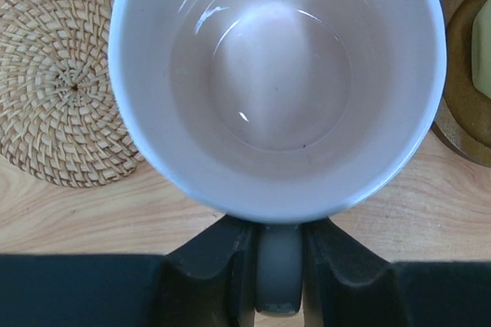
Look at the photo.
Looking at this image, is the brown coaster located at (49, 117) placed to the right or the left of the white cup?
left

To put the white cup at the brown coaster located at (49, 117), which way in the frame must it move? Answer with up or down.
down

